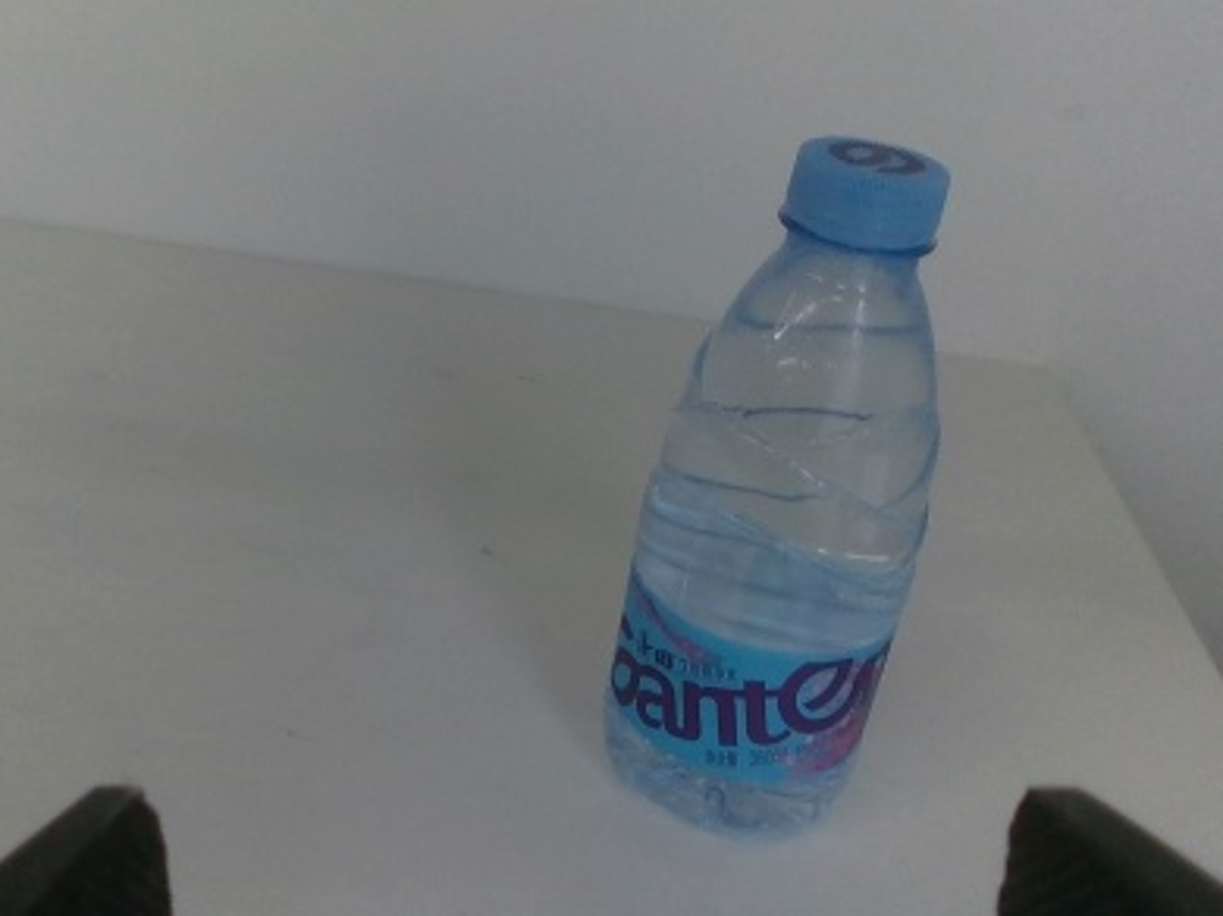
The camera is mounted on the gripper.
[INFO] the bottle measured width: 5.9cm
